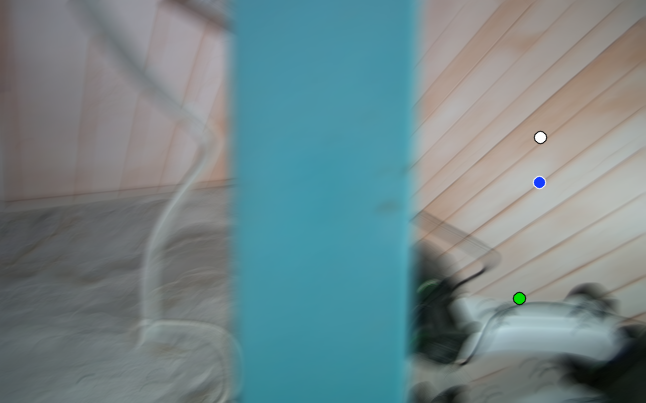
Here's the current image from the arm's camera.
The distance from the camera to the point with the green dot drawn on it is 66.1 cm.
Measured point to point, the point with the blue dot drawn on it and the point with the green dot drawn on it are 31.9 cm apart.
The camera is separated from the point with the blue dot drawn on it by 59.7 cm.
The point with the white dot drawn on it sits 57.9 cm from the camera.
